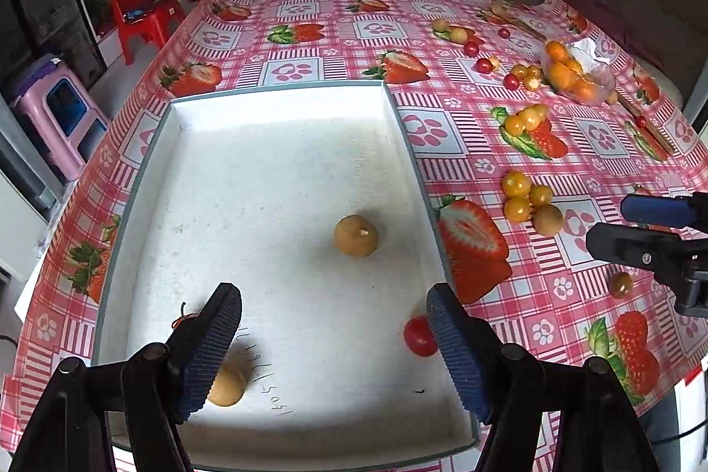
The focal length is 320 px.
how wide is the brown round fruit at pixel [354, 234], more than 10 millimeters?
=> Yes
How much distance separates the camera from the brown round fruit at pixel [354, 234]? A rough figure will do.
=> Approx. 190 millimeters
